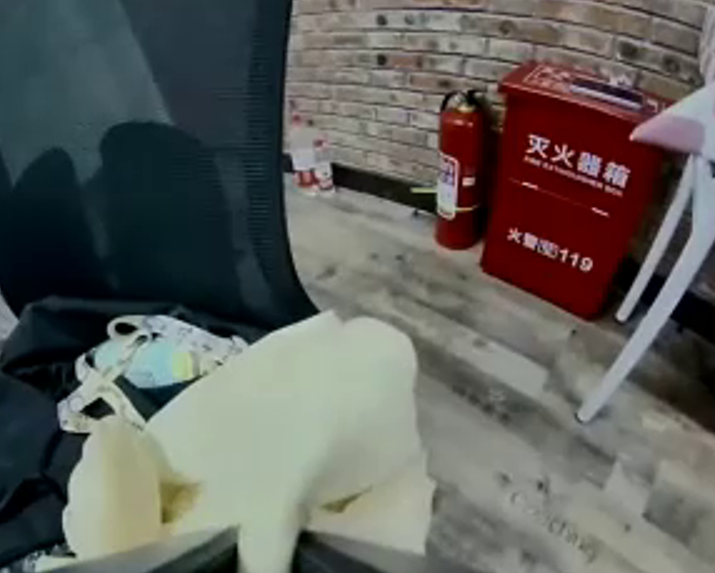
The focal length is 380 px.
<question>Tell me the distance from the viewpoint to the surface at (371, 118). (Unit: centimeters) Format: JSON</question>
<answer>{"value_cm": 122.4}</answer>
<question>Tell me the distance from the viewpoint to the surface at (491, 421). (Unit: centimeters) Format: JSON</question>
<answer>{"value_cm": 76.4}</answer>
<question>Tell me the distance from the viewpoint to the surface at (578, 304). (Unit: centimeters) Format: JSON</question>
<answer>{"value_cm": 92.2}</answer>
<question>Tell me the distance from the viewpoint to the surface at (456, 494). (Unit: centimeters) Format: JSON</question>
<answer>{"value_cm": 66.3}</answer>
